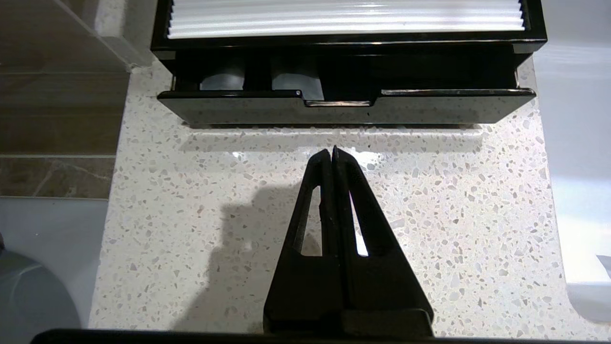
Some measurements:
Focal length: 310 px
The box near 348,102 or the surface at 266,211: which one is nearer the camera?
The box near 348,102.
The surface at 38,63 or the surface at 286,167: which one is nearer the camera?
The surface at 286,167.
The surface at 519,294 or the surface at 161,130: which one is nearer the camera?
The surface at 519,294.
